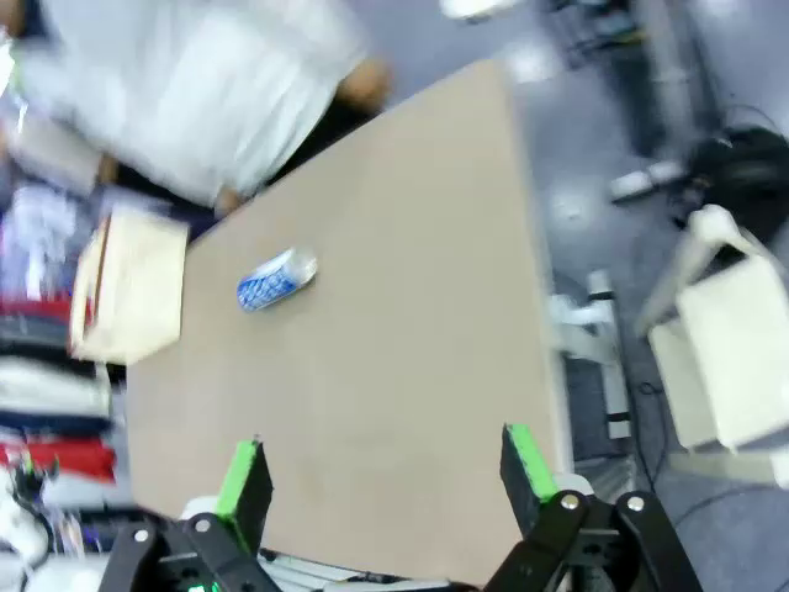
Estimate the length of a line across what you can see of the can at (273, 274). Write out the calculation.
Real span ~ 5.7 cm
Endpoints: (267, 261), (285, 297)
Span in pixels = sqrt((285 - 267)**2 + (297 - 261)**2) = 40 px
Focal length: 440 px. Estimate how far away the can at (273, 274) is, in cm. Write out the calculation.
Distance = focal length * real span / span in pixels = 440 * 5.7 / 40 = 62.7 cm
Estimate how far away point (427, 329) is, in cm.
48.4
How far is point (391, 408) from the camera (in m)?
0.50
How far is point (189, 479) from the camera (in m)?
0.80
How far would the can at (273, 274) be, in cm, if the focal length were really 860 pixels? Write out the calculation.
Distance = focal length * real span / span in pixels = 860 * 5.7 / 40 = 122.5 cm
